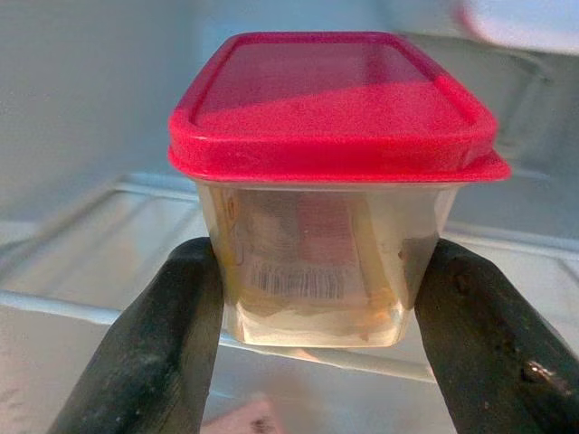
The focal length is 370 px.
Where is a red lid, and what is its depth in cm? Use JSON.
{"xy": [330, 177], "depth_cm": 6.3}
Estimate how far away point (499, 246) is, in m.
0.218
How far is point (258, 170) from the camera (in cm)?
6.4
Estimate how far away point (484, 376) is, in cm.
6.6
